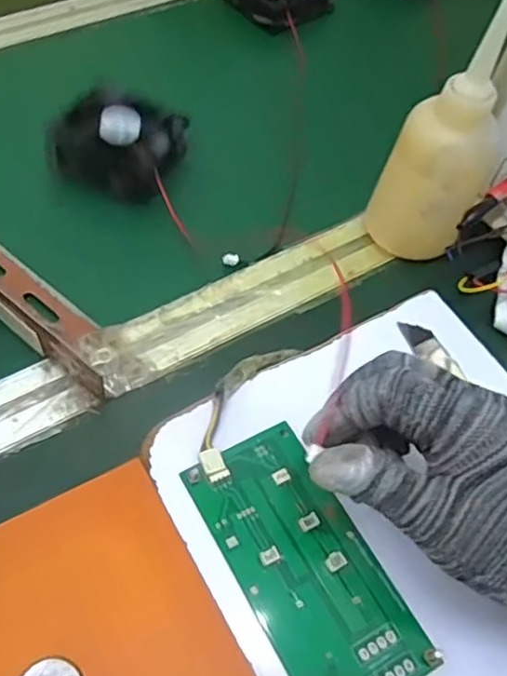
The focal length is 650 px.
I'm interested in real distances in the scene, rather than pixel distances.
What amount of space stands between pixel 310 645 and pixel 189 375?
0.161 metres

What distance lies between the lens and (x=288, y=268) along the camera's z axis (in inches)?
17.31

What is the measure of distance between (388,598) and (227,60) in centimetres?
48.3

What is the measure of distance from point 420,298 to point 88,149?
0.800 ft

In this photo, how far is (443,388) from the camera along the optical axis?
0.276 meters

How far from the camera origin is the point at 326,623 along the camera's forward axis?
0.982 ft

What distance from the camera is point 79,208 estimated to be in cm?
44.8

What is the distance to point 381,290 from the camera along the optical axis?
435 mm

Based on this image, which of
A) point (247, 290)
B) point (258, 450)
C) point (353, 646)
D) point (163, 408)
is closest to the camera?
point (353, 646)

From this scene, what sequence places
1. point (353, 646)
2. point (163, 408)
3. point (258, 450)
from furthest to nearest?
1. point (163, 408)
2. point (258, 450)
3. point (353, 646)

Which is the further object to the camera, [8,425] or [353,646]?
[8,425]

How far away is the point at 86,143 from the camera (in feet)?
1.467

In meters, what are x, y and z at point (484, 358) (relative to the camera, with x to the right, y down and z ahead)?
(0.134, 0.013, 0.392)

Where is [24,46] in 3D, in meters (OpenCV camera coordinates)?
(-0.195, -0.247, 0.545)

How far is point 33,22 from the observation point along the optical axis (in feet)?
1.855

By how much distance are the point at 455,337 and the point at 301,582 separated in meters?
0.175

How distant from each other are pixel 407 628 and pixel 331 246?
25.0cm

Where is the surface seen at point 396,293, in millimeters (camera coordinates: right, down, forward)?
(92, -28, 431)

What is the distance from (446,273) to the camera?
43.2 centimetres

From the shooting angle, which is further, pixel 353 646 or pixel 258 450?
pixel 258 450

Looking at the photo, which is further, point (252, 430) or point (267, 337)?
point (267, 337)

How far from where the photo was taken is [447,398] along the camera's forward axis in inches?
10.63

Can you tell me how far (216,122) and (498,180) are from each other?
241 millimetres
